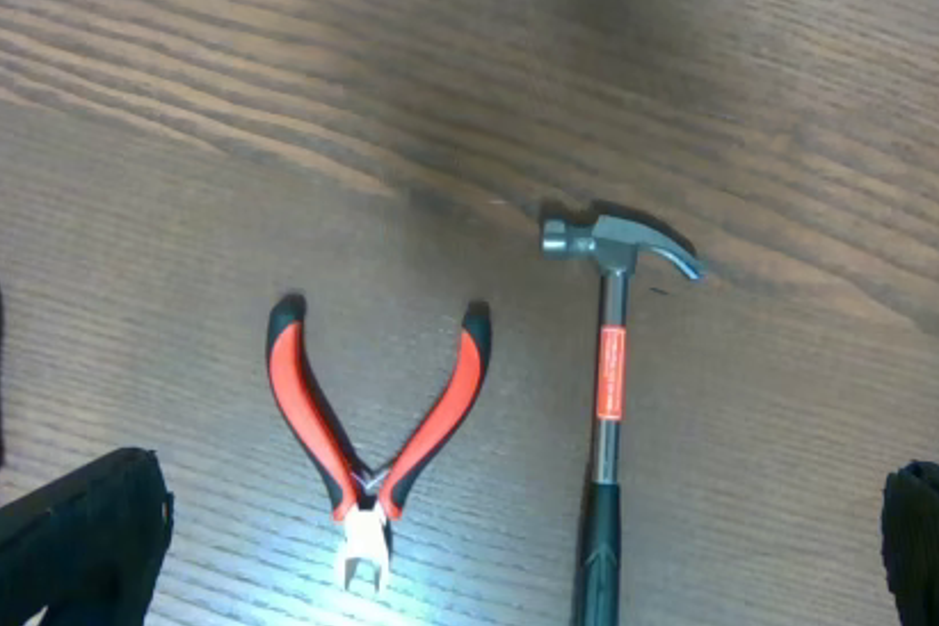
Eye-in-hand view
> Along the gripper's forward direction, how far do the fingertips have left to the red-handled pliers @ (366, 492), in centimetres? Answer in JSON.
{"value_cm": 13.5}
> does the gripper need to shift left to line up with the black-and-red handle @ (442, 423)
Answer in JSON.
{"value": true}
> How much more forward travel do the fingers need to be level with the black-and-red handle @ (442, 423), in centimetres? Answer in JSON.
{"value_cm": 14.7}
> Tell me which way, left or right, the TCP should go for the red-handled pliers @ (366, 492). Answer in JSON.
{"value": "left"}
